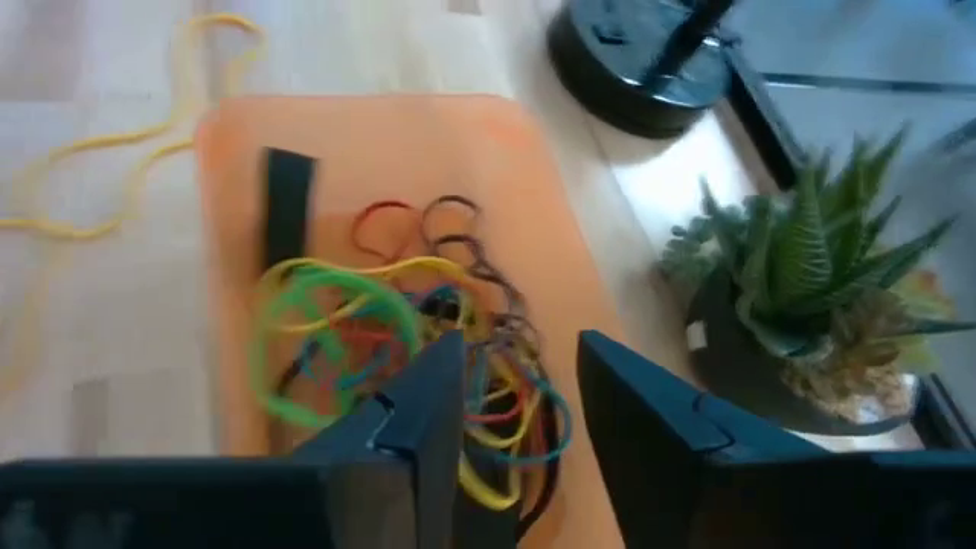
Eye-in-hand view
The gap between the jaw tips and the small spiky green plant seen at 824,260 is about 0.135 m.
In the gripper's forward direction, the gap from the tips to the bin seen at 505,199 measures 0.141 m.
